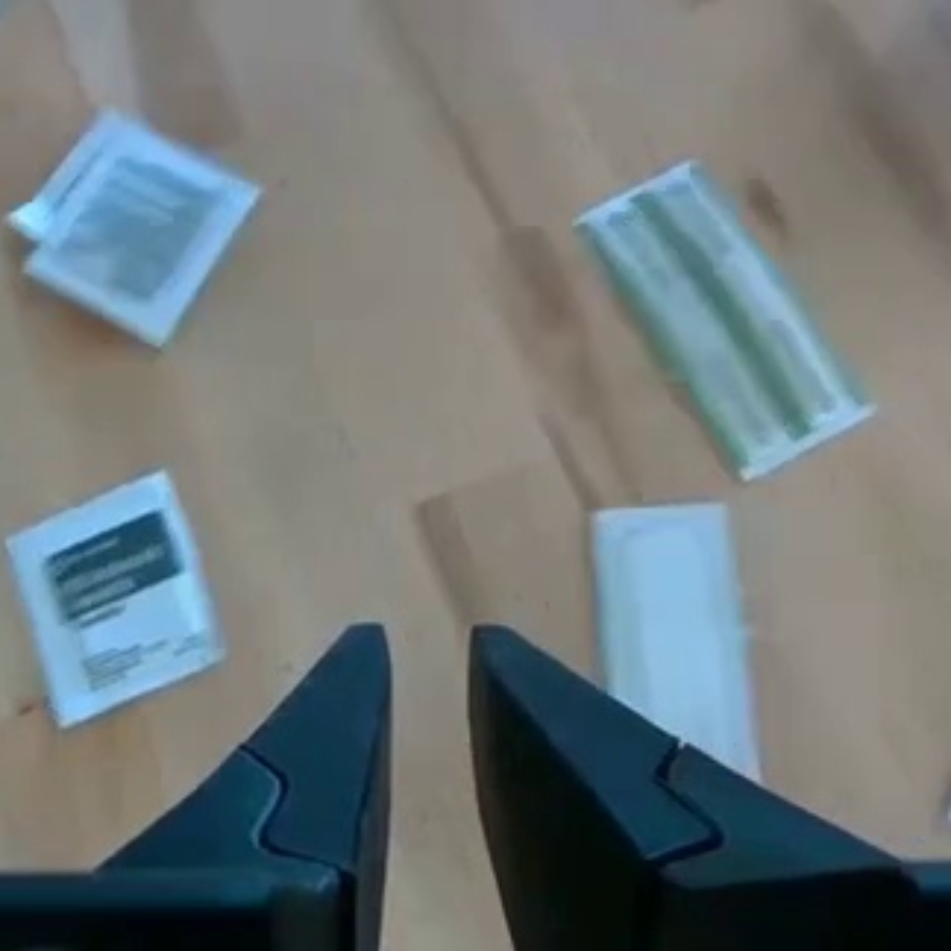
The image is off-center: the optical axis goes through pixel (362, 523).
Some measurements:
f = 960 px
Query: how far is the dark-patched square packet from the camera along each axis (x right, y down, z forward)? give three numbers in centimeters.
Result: (-6.7, 2.2, 26.3)
